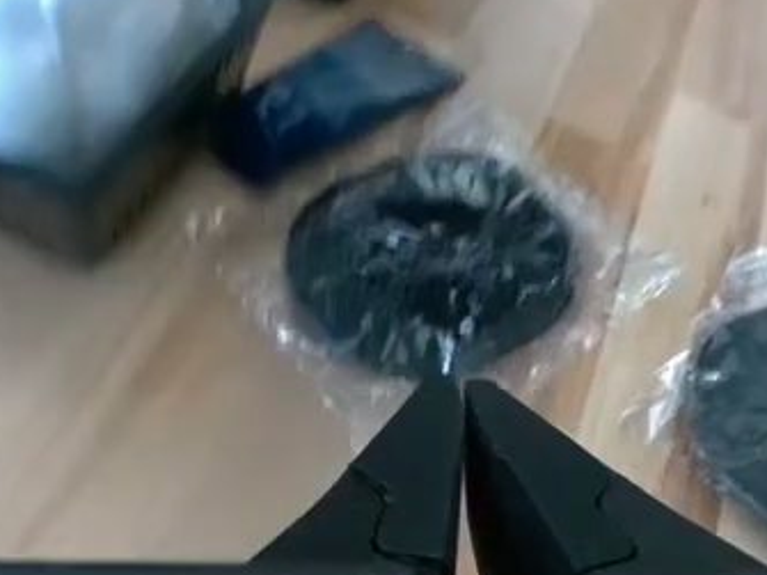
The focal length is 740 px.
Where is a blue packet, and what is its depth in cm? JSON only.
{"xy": [369, 79], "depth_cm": 24.7}
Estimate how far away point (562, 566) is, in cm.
6.2
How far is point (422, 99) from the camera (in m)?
0.263
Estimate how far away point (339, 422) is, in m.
0.191
